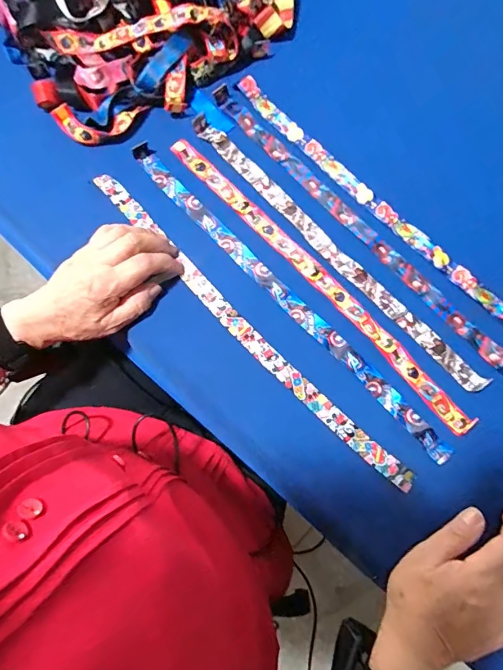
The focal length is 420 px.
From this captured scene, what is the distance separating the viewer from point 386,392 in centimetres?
42.5

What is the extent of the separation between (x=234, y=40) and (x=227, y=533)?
21.35 inches

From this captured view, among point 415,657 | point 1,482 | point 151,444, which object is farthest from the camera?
point 151,444

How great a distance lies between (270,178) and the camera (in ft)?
1.559

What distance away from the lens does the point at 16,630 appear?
0.191 meters

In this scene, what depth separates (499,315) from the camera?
44.6cm

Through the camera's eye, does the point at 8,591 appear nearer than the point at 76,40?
Yes

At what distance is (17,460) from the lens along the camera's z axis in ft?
0.834

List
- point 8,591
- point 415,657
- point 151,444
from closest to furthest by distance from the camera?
point 8,591 → point 415,657 → point 151,444

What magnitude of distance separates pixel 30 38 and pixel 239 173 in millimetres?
289

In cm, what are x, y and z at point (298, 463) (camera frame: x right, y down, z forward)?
(4.9, 13.4, 44.0)

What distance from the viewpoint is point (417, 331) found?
1.441 feet

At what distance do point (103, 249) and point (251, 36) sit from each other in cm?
31.8

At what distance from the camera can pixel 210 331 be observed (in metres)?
0.446

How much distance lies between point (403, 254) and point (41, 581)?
422 mm

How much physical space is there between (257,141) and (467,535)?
45.1 cm

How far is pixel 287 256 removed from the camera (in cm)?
45.6

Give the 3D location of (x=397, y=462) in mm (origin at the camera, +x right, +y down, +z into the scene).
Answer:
(140, 122, 407)

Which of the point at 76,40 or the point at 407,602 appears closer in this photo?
the point at 407,602

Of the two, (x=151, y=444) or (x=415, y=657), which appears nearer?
(x=415, y=657)

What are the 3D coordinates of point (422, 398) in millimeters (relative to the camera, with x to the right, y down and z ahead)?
(173, 64, 426)

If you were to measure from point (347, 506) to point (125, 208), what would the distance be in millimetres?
393

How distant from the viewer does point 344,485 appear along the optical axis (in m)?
0.424
